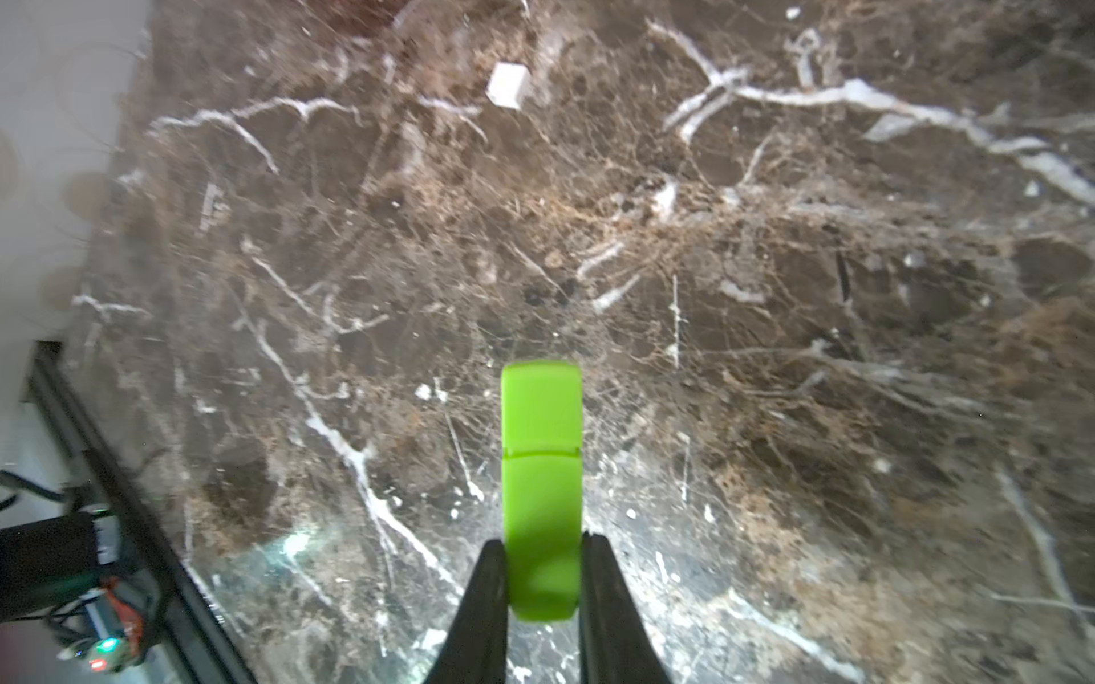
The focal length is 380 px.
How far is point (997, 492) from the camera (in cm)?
11.3
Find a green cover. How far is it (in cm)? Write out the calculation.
Position in the image: (542, 386)
Endpoints: (541, 361), (544, 621)
Apparent size = sqrt((544 - 541)^2 + (621 - 361)^2) = 260 px
Actual size ≈ 5.8 cm
Distance = focal length * actual size / apparent size = 380 * 5.8 / 260 = 8.5 cm
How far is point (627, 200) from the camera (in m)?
0.167
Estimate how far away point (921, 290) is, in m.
0.124
